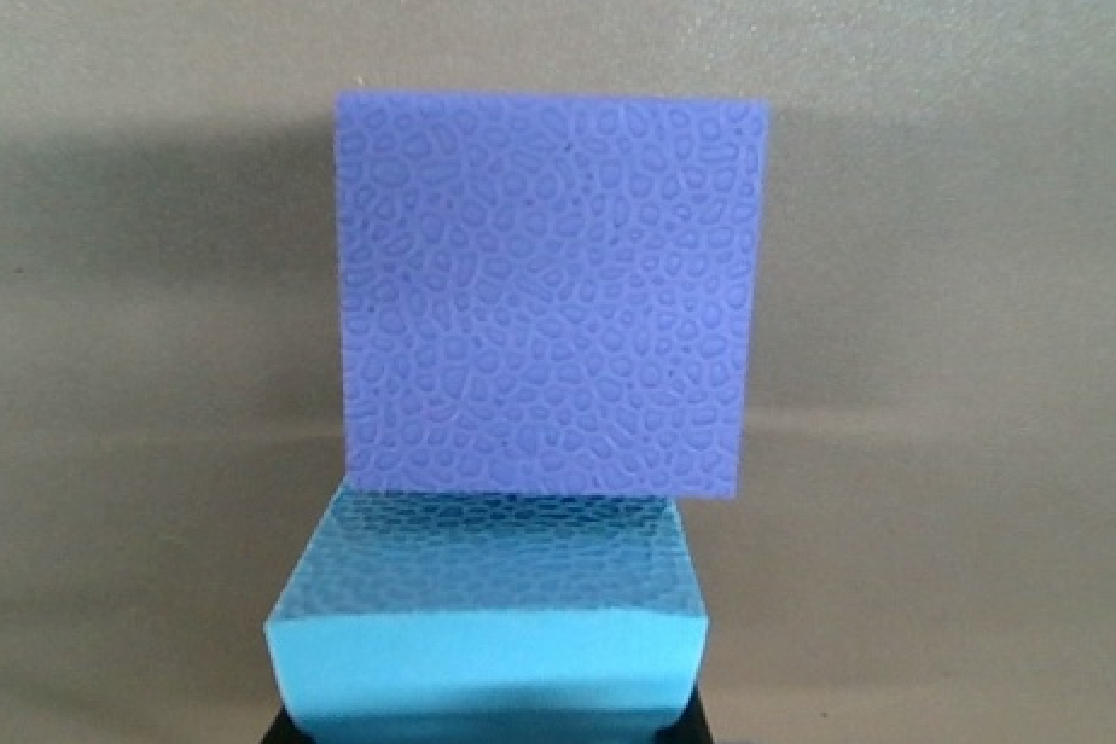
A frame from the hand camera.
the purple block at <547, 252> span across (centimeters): 5.8
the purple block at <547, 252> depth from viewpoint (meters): 0.132
